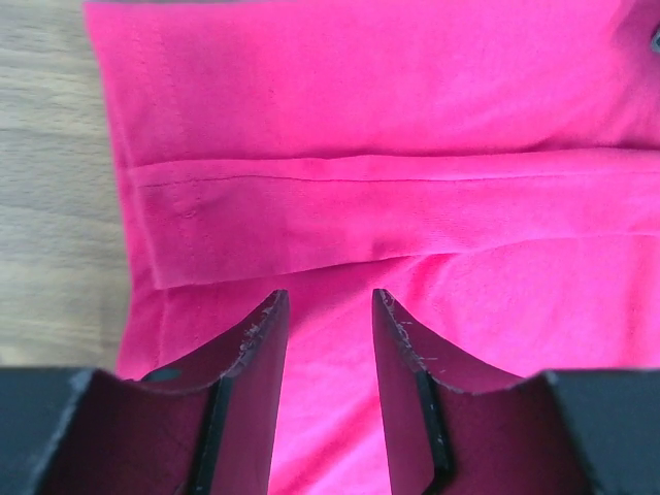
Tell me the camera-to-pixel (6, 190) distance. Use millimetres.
Approx. 141 millimeters

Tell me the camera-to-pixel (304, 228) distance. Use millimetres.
Approx. 156 millimeters

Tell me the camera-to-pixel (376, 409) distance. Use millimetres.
Approx. 191 millimeters

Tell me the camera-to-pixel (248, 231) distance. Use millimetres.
Approx. 152 millimeters

